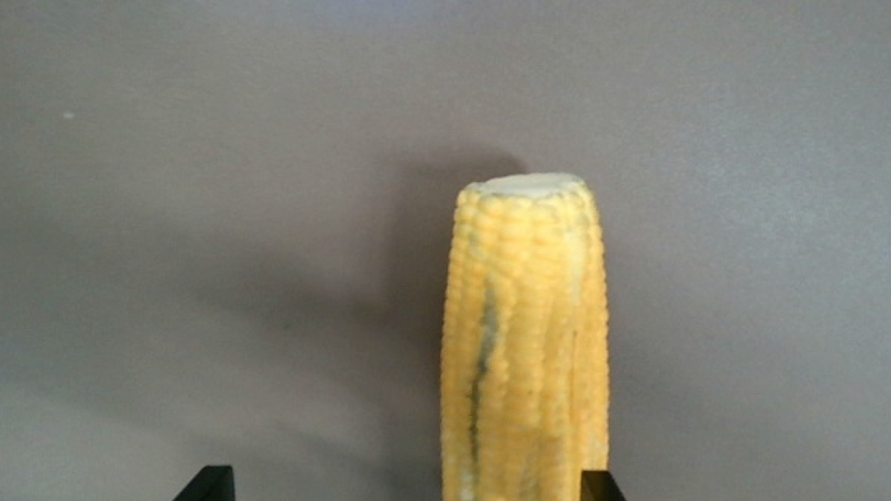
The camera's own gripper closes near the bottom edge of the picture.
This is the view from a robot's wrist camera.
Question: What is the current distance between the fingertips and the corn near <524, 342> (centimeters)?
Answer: I'd put it at 5.6 centimeters.

